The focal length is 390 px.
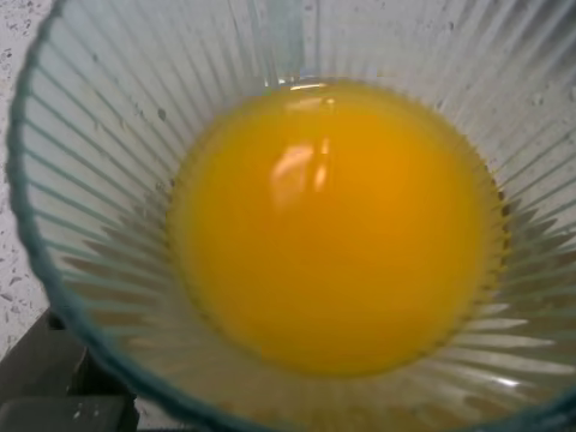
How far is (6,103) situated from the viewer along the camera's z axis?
0.614ft

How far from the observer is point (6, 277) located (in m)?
0.155

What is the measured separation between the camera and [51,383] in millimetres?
64

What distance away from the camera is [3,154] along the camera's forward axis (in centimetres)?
17.7

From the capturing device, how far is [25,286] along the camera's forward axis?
0.504 ft

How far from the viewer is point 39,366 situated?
0.067 m

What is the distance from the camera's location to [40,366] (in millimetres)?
67
